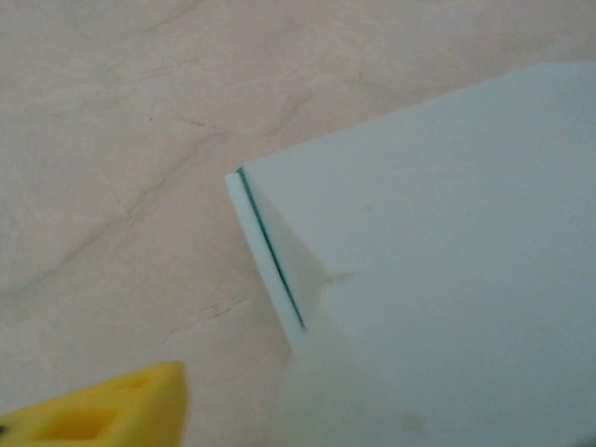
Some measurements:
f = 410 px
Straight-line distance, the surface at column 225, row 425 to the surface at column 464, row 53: 24.7 cm.
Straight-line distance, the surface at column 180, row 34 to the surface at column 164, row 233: 16.0 cm.
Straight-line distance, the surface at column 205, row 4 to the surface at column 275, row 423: 28.4 cm.
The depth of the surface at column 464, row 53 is 25.4 cm.
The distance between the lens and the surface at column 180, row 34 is 27.8 cm.
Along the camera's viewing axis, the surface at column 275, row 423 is 14.9 cm out.
